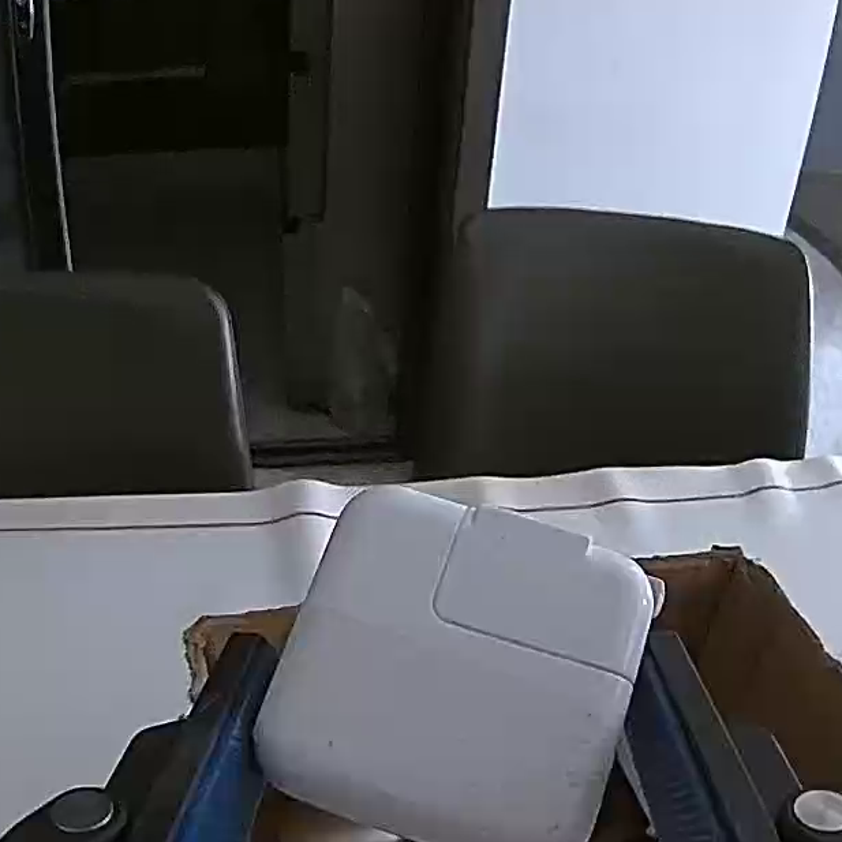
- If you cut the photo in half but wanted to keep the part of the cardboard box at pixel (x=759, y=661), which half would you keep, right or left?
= right
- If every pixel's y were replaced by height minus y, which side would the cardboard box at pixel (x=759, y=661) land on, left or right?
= right
